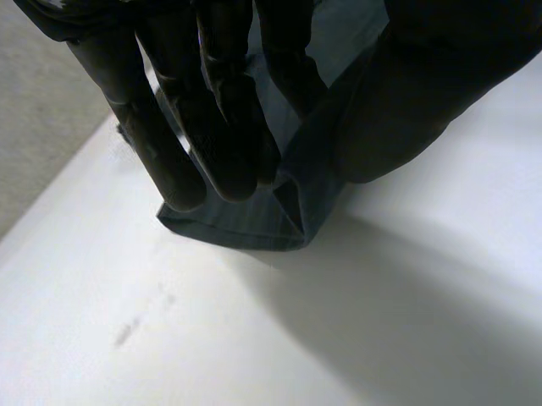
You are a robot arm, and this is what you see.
Range to point 51,191? Answer: Maybe 0.662 metres.
From where the camera is, is point 372,279 the more distant one compared to point 428,354? Return a boolean. Answer: true
From the camera, how far is point 287,389? Answer: The depth is 0.203 metres.
Looking at this photo, what's the depth of point 82,201? Answer: It's 0.529 metres away.
From where this photo was taken, how far away is point 106,312? Answer: Depth: 0.324 metres.
I need the actual distance from point 106,312 to point 483,320, not the on-screen one. Answer: Roughly 0.316 metres.
Estimate the camera's range to point 483,320. Answer: It's about 0.180 metres away.
Judging from the image, how far is point 287,389 from point 51,191? Answer: Approximately 0.660 metres.
